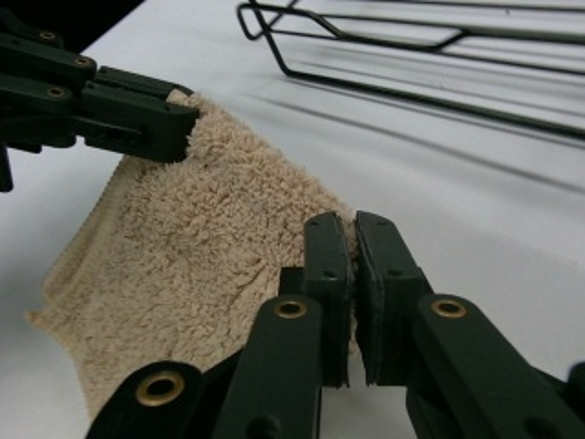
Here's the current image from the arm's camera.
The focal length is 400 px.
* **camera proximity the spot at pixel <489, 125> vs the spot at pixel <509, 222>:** The spot at pixel <509, 222>
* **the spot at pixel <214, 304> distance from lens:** 137mm
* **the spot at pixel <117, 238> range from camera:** 170mm
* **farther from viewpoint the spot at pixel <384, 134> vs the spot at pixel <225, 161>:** The spot at pixel <384, 134>
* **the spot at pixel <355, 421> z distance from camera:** 131mm
